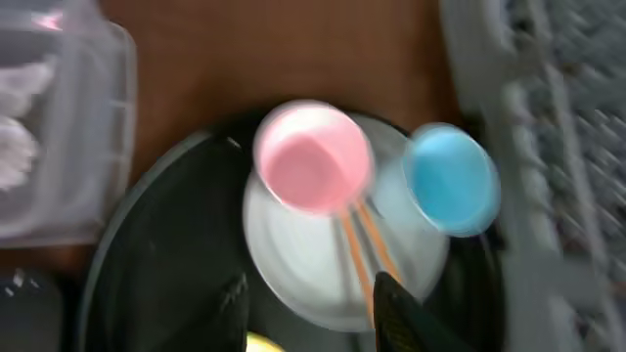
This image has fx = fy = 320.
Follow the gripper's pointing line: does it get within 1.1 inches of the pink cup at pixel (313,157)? Yes
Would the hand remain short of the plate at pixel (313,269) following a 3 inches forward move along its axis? Yes
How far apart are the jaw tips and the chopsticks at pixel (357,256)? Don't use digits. Eight inches
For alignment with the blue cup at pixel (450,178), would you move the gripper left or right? Right
